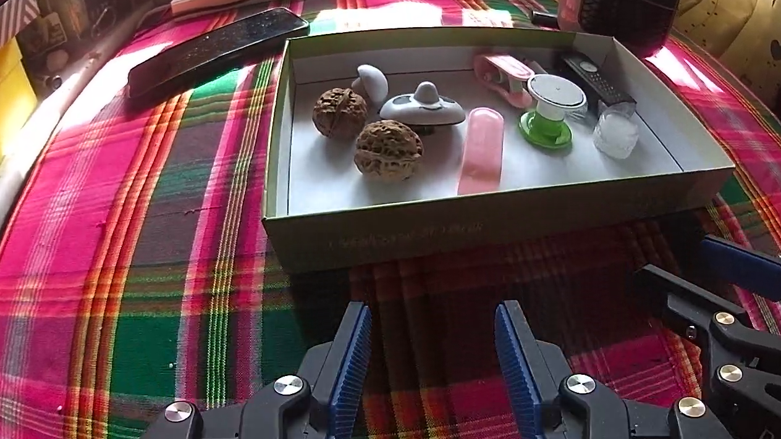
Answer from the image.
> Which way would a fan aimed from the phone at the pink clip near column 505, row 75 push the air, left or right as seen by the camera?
Right.
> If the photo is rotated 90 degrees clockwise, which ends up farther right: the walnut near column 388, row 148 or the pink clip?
The pink clip.
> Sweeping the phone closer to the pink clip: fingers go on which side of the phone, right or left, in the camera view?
Left.
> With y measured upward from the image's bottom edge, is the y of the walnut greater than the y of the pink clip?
No.
